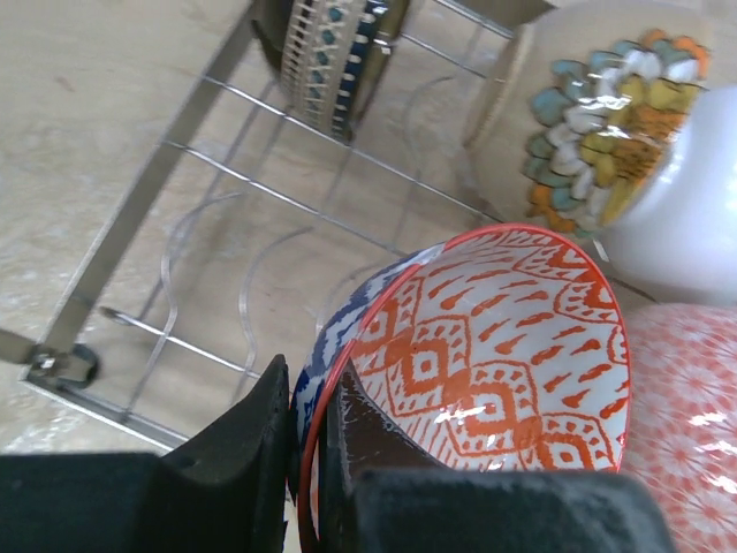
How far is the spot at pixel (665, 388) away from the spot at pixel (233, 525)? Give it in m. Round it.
0.16 m.

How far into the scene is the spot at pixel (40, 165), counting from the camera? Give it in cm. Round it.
25 cm.

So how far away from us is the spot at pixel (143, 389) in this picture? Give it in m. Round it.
0.24 m.

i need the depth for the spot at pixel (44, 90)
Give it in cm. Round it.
27 cm.

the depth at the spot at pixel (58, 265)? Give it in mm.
243 mm.

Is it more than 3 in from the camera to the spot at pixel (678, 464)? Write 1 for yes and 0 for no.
1

